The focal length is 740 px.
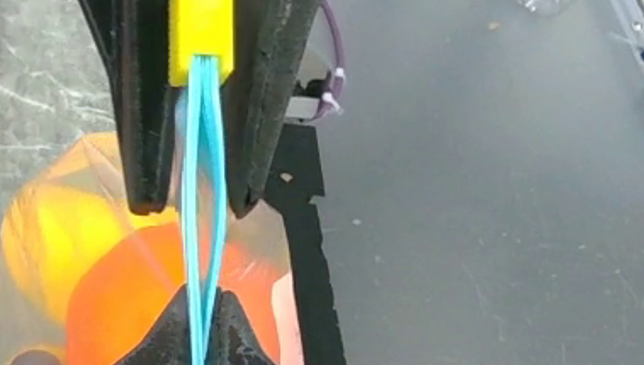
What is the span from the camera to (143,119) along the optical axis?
120 mm

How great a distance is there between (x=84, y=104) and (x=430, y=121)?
29.4 cm

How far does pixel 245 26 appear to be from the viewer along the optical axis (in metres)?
0.129

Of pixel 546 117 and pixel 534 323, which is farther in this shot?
pixel 546 117

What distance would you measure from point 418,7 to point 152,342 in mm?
664

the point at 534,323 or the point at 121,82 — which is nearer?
the point at 121,82

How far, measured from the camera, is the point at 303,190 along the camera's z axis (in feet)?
1.851

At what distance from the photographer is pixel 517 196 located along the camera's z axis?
2.101ft

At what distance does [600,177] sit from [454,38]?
186 mm

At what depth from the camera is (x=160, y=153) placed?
4.88 inches

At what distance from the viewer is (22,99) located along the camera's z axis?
0.527 m

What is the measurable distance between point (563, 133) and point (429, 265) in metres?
0.223

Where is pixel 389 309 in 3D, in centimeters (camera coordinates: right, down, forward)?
(4.8, 9.3, 53.6)

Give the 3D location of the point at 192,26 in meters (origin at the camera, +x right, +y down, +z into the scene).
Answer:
(-0.019, -0.022, 0.104)

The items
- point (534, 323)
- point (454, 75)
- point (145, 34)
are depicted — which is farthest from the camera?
point (454, 75)

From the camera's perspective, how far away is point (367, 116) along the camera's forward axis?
630mm

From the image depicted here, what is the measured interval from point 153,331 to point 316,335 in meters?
0.400

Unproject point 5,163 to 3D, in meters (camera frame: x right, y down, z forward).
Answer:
(-0.222, -0.013, 0.495)

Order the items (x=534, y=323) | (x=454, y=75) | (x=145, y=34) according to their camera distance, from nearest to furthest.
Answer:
(x=145, y=34) < (x=534, y=323) < (x=454, y=75)

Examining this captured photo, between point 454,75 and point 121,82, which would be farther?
point 454,75

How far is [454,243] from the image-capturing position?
1.931 feet

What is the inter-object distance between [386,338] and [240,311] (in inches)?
16.13

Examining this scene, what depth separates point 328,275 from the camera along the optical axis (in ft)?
1.746
